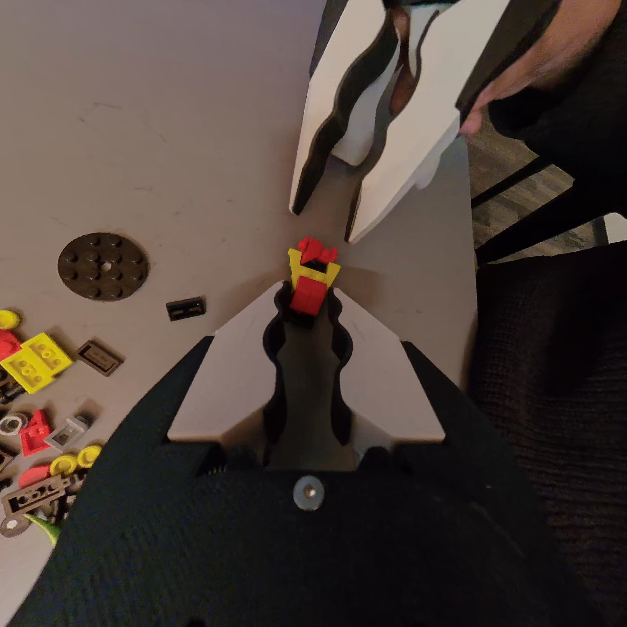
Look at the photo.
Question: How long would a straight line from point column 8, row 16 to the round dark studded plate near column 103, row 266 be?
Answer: 12.6 cm

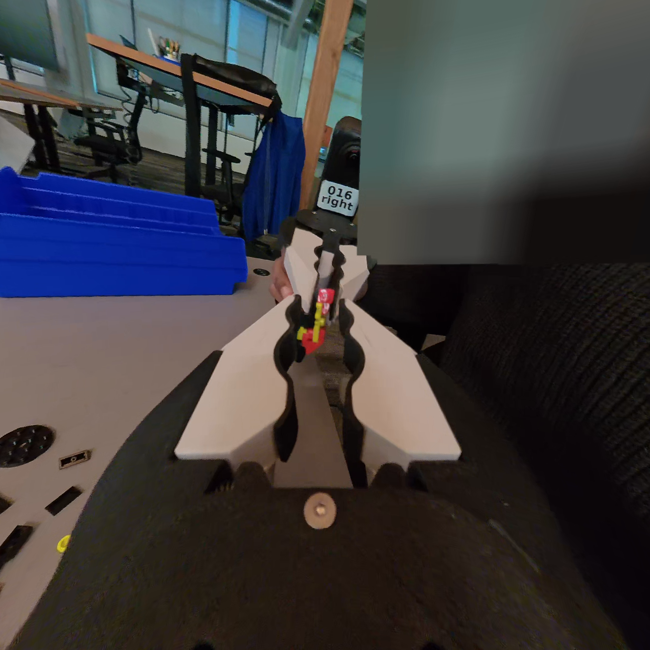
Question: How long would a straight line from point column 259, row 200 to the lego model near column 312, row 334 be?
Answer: 184.4 cm

